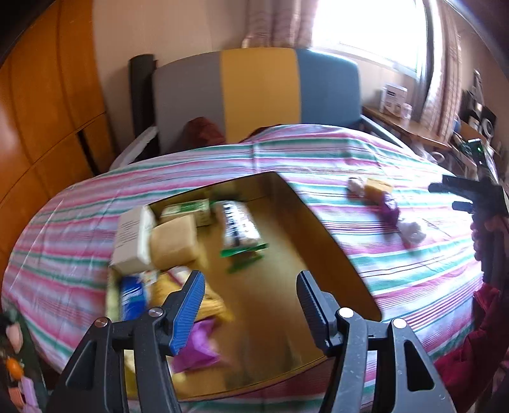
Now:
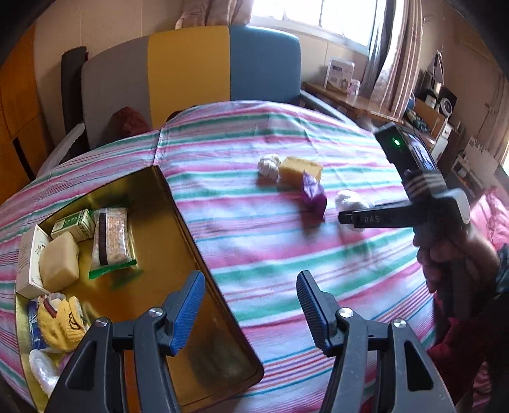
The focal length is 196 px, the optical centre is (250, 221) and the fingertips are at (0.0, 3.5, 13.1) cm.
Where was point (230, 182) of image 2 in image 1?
[327, 194]
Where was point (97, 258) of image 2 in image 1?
[228, 240]
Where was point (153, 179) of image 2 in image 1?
[271, 183]
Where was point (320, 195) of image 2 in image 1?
[396, 210]
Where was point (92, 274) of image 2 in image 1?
[224, 253]
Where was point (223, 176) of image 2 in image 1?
[321, 188]
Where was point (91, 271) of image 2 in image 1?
[223, 250]
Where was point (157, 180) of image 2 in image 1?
[276, 184]
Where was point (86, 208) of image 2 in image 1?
[204, 199]
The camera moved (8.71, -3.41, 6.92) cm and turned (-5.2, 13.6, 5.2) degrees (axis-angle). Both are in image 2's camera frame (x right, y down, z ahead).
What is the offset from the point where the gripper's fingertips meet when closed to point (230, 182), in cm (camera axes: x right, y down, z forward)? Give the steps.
In image 1: (327, 194)
Lens distortion: too large to triangulate
Depth by eye ≈ 30.6 cm
Right of the camera = (x − centre x) × depth ÷ focal length = (230 − 250) × 30.6 ÷ 196 = -3.1 cm
Down from the camera = (y − centre y) × depth ÷ focal length = (182 − 221) × 30.6 ÷ 196 = -6.1 cm
Offset = (right, down, depth) − fingertips = (-3.1, -6.1, 30.6) − (0.0, 3.5, 13.1) = (-3.1, -9.6, 17.5) cm
Would the fingertips close on that exact spot? no
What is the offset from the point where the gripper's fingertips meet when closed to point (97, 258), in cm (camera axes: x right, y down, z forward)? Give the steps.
In image 1: (228, 240)
Lens distortion: too large to triangulate
Depth by eye ≈ 16.3 cm
Right of the camera ≈ -16.7 cm
Down from the camera ≈ 4.0 cm
Offset = (right, down, depth) − fingertips = (-16.7, 4.0, 16.3) − (0.0, 3.5, 13.1) = (-16.7, 0.5, 3.2) cm
Would the fingertips close on that exact spot? no
